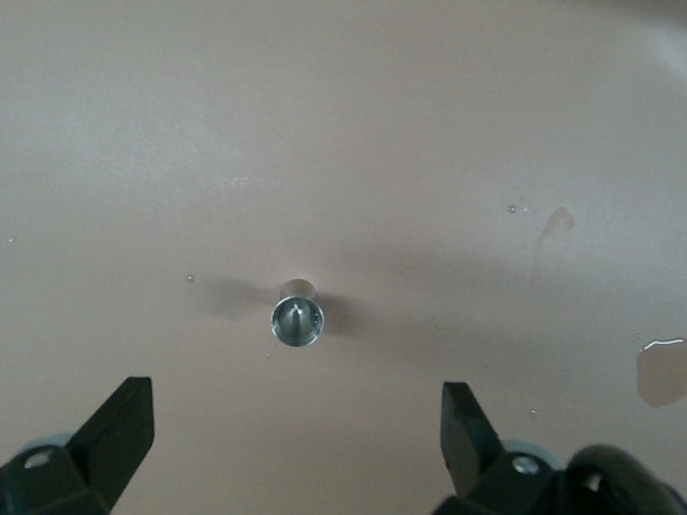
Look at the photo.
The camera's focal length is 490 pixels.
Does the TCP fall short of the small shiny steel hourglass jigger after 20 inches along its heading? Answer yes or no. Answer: No.
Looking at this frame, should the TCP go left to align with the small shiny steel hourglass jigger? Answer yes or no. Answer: Yes.
